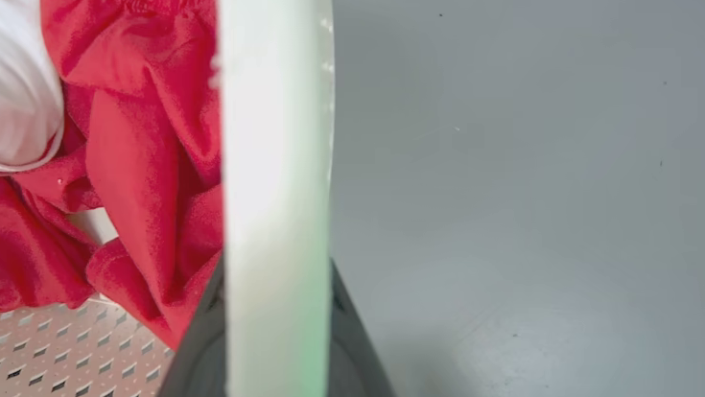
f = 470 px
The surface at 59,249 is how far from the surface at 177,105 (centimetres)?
12.0 cm.
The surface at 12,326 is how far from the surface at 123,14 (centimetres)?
16.8 cm.
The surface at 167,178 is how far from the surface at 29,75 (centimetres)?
8.7 cm.
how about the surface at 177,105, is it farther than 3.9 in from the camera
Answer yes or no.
Yes.
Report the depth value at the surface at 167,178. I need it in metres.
0.176 m.
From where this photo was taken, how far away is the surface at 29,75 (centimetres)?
18.9 cm.
